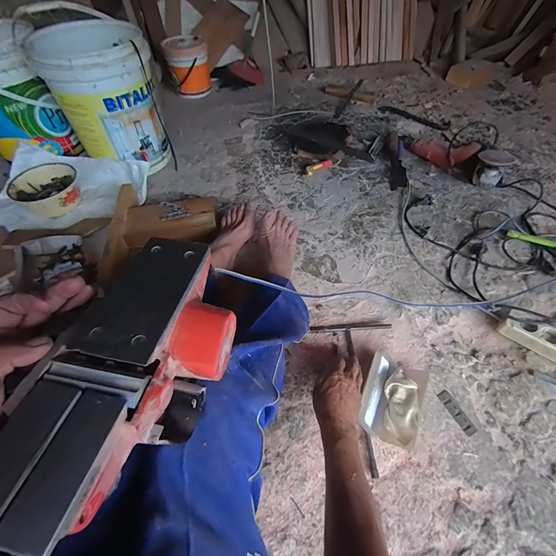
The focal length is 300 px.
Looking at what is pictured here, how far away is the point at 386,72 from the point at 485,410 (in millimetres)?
1674

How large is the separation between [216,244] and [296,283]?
0.721ft

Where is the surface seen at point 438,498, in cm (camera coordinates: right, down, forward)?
(27.4, 37.5, 50.8)

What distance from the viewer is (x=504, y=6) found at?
63.18 inches

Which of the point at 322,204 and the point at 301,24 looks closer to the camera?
the point at 322,204

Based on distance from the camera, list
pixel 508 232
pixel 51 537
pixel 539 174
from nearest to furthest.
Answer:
1. pixel 51 537
2. pixel 508 232
3. pixel 539 174

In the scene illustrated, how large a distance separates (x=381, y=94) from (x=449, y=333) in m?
1.23

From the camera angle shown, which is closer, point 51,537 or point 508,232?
point 51,537

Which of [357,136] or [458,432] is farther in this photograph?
[357,136]

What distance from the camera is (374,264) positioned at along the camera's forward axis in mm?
791

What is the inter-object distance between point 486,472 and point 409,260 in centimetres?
47.8

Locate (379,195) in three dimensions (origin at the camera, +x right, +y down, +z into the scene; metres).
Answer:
(0.327, -0.269, 0.965)

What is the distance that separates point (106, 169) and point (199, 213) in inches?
15.26

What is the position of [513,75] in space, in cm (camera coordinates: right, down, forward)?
(117.1, -100.6, 148.1)

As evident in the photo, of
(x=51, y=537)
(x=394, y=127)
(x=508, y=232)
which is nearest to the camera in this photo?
(x=51, y=537)

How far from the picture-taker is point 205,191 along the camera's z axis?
99.2cm

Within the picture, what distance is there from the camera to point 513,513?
48.7cm

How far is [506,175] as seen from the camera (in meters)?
1.02

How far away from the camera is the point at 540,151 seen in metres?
1.09

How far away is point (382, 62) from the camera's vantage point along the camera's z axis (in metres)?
1.60

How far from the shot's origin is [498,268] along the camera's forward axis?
0.78 meters

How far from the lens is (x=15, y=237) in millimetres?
817

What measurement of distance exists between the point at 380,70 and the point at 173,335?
6.055 ft
